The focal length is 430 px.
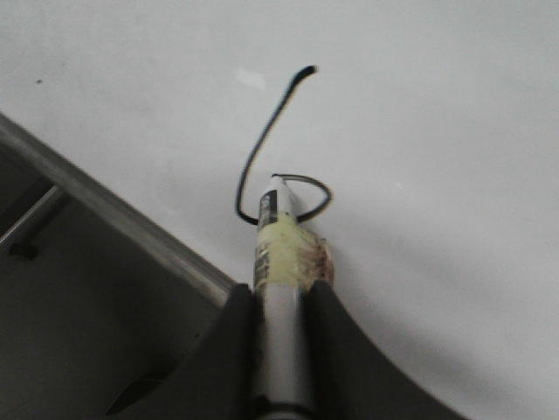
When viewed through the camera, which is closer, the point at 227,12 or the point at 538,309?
the point at 538,309

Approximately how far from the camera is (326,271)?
0.472 feet

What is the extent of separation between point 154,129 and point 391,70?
12.9 centimetres

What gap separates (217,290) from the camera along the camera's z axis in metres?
0.222

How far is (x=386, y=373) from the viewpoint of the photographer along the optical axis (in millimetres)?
72

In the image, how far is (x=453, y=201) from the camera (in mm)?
170

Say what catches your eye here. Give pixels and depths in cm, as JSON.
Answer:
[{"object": "marker", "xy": [279, 262], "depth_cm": 11.8}, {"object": "whiteboard", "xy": [419, 131], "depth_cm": 17.0}]

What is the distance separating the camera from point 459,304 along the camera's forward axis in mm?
178

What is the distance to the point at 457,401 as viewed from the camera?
0.612 feet

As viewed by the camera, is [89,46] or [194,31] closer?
[194,31]

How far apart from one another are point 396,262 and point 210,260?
3.87 inches

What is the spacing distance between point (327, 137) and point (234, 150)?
1.95 inches

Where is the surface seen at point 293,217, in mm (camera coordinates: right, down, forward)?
(3, 6, 147)

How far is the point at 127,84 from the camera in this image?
234 millimetres

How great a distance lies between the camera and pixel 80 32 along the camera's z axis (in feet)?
0.797

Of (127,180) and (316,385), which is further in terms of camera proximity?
(127,180)

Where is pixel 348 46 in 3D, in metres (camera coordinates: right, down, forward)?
(0.027, -0.063, 0.177)

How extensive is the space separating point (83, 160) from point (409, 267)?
19.6 cm
